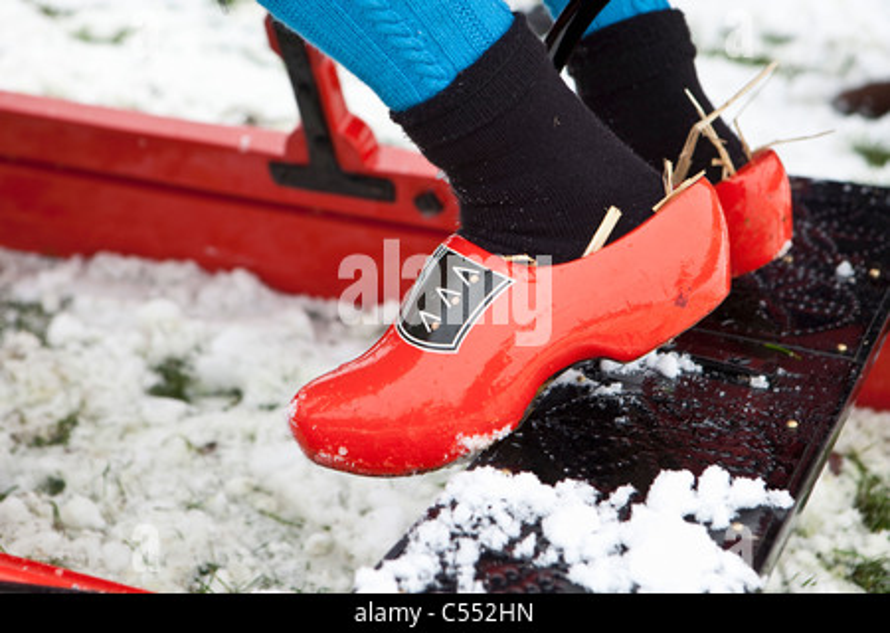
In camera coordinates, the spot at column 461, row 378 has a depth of 867 mm.
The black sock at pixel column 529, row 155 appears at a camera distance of 874 mm.
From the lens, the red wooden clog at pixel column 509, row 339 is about 870 mm away.
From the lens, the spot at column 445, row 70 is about 847 mm away.
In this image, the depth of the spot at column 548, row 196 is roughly 886 mm.
